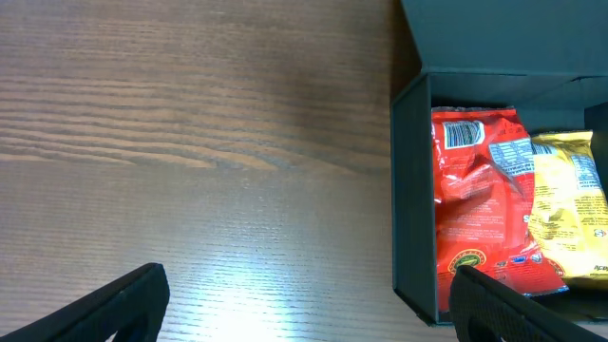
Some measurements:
finger-to-yellow packet gap: 0.27m.
